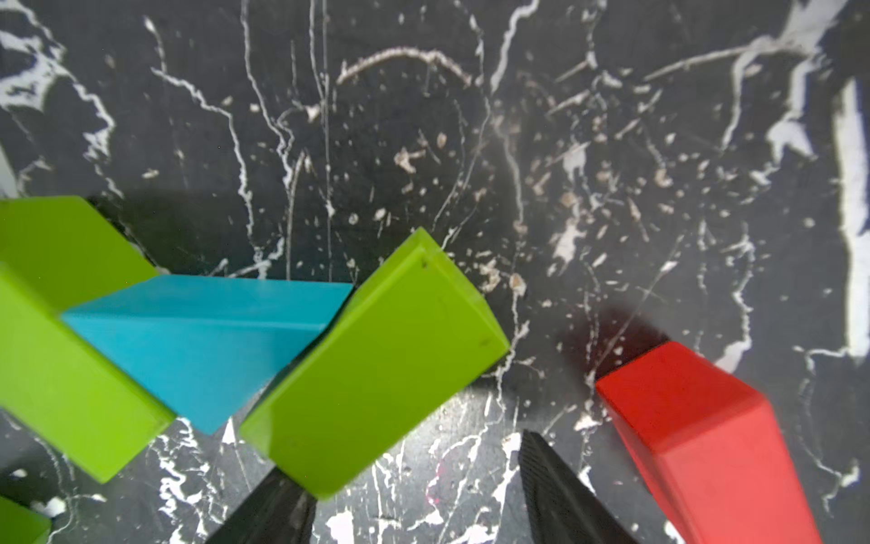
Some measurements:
Determine the lateral and vertical displacement of the end effector required to align it with the red brick at pixel <696, 423> in the tool frame. A rough figure will do. Answer: 68 mm right; 23 mm up.
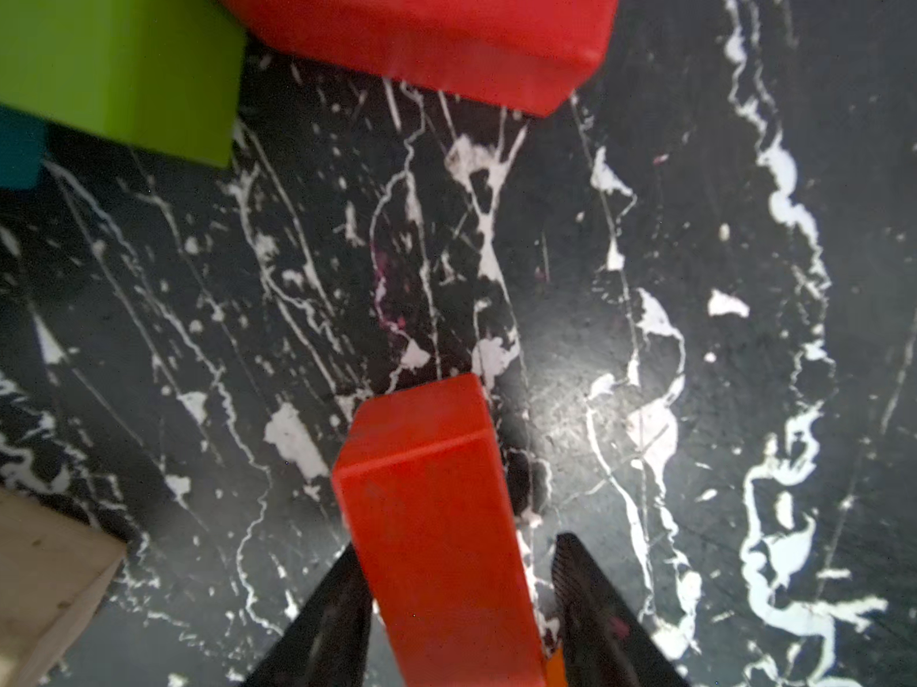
Determine the lateral and vertical displacement of the end effector required to align it with the green brick at pixel <106, 66> in the tool frame. A rough figure will do. Answer: 47 mm left; 95 mm up.
